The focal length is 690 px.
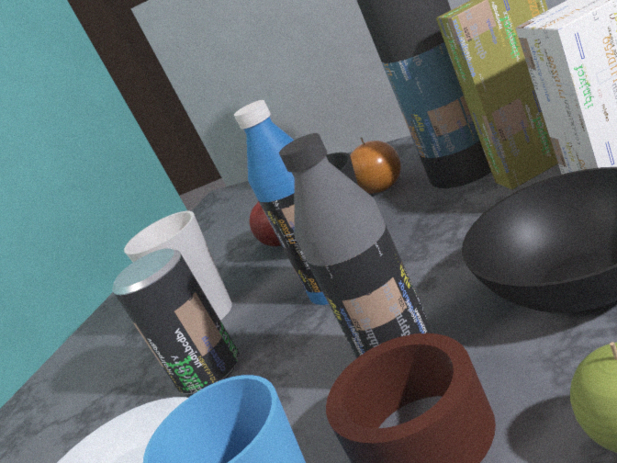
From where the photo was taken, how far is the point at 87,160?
106.5 centimetres

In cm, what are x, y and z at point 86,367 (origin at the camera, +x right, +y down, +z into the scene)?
(-24.7, 15.2, 78.2)

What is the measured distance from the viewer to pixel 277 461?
0.366 meters

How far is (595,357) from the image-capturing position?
373 millimetres

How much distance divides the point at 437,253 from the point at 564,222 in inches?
5.15

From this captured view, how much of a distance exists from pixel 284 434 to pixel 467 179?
464mm

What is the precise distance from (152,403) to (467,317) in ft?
0.930

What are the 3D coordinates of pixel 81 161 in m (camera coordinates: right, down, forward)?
(-0.342, -0.106, 1.054)

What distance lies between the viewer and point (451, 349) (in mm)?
446

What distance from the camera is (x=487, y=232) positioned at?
56.6 cm

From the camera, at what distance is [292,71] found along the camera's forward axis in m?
1.071

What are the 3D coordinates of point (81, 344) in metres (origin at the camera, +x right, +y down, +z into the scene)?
(-0.275, 0.136, 0.848)

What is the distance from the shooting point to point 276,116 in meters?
1.125

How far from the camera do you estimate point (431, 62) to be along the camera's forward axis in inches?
27.96

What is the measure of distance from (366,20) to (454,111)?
0.435 ft

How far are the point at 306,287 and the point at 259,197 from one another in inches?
4.05

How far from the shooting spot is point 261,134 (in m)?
0.614
